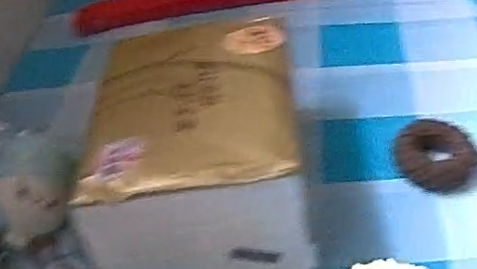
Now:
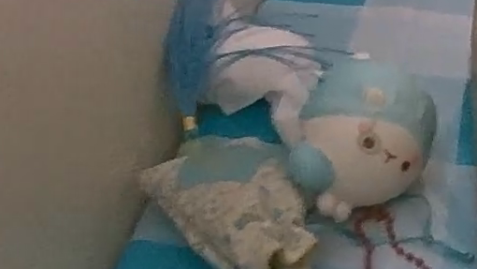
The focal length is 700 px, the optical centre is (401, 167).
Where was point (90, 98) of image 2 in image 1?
out of view
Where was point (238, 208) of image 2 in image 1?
out of view
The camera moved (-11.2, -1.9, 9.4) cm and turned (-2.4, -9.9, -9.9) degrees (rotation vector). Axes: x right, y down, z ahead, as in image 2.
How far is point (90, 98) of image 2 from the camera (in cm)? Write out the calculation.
Same point in image 1: out of view, so can't triangulate
Estimated depth ≈ 20.4 cm
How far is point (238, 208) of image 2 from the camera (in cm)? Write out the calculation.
Same point in image 1: out of view, so can't triangulate
Estimated depth ≈ 21.4 cm
